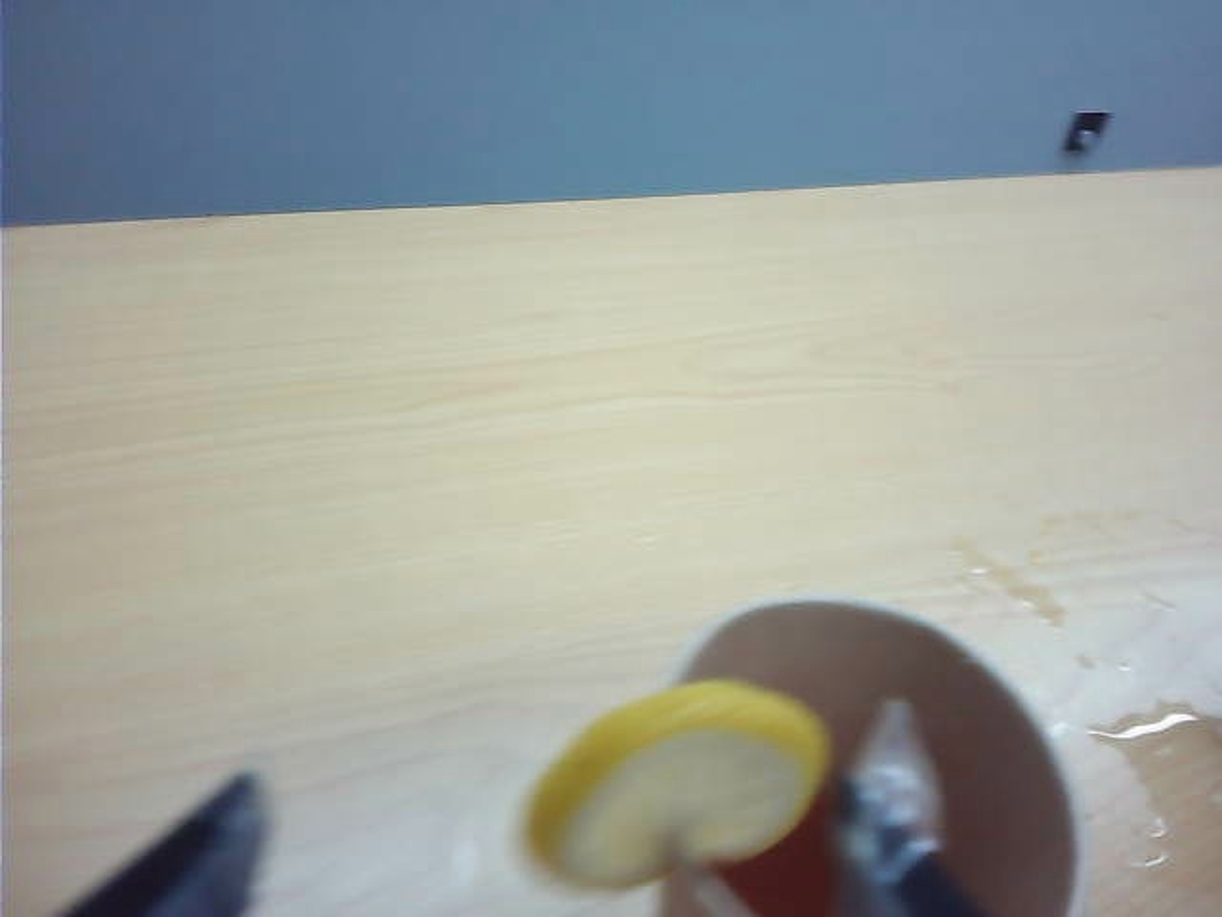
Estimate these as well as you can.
<question>Is the cup closer to the left or right edge of the photo?
A) left
B) right</question>
<answer>B) right</answer>
<question>Counting pixel columns from the left edge, does the cup come before the middle column?
A) no
B) yes</question>
<answer>A) no</answer>
